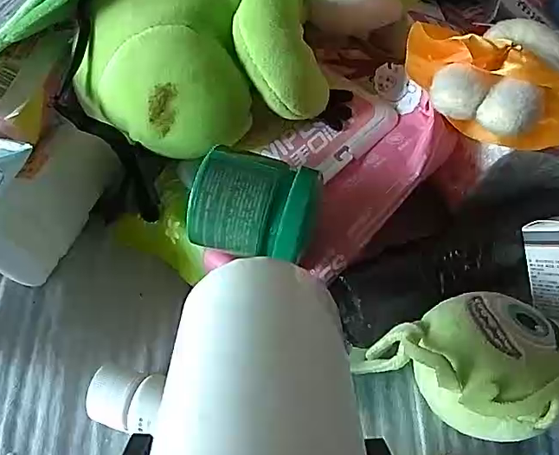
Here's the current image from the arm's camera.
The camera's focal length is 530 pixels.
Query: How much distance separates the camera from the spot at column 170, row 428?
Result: The camera sees the spot at column 170, row 428 at a depth of 92 millimeters.
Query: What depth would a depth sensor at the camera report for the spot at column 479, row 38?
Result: In camera coordinates, the spot at column 479, row 38 has a depth of 198 millimeters.
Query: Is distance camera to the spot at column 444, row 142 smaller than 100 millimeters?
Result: no
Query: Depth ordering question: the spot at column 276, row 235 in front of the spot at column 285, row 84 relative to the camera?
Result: yes
